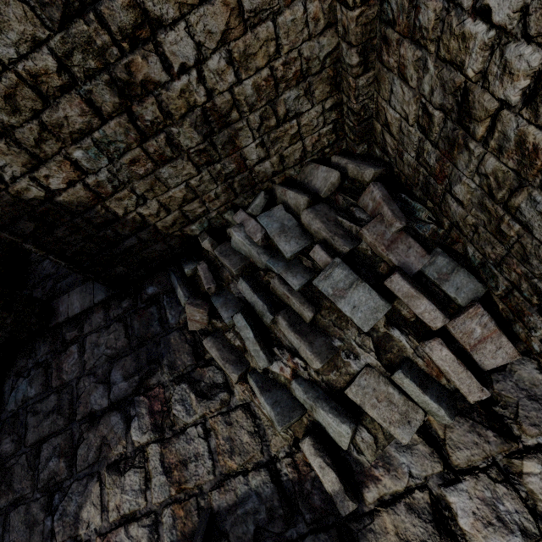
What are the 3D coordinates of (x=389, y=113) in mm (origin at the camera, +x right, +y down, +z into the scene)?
(1626, -2147, 3703)

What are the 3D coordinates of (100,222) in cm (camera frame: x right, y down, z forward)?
(-282, -81, 448)

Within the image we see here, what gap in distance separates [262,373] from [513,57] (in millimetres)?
4127

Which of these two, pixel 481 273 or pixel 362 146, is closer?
pixel 481 273

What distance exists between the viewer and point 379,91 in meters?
3.69

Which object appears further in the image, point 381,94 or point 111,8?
point 381,94

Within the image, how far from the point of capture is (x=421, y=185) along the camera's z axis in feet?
12.5

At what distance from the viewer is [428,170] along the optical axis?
3.46 metres

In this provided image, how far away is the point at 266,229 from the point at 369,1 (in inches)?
112

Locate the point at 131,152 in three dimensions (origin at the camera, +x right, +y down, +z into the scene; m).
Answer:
(-1.92, -1.63, 3.73)

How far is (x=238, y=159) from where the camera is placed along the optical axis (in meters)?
4.37

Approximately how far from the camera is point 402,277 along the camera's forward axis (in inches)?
130

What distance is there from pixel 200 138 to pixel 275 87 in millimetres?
1243

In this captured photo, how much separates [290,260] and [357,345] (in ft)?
4.87

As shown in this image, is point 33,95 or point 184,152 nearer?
point 33,95

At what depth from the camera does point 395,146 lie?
156 inches

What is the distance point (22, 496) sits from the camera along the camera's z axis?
476 centimetres

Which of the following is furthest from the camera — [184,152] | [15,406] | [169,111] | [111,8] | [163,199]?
[15,406]

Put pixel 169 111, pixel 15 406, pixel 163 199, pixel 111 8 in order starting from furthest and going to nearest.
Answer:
pixel 15 406
pixel 163 199
pixel 169 111
pixel 111 8

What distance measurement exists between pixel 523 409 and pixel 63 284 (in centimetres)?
897

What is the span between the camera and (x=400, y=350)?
3475mm

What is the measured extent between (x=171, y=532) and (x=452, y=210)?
5.79 meters

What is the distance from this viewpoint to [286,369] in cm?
379
